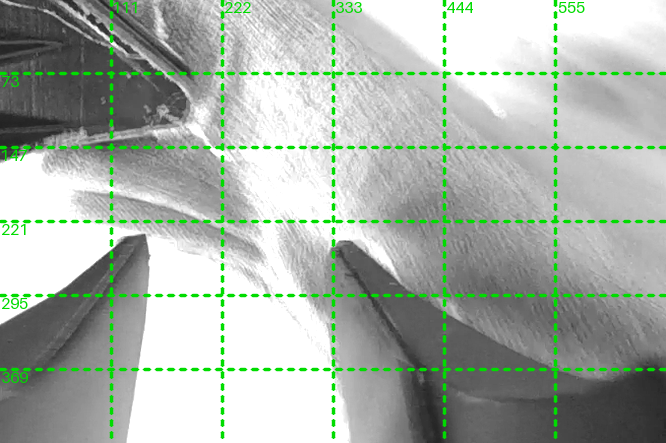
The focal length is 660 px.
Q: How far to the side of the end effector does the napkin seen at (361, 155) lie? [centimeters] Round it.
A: right: 3cm
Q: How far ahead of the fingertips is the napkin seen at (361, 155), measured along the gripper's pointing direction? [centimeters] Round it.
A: 2cm
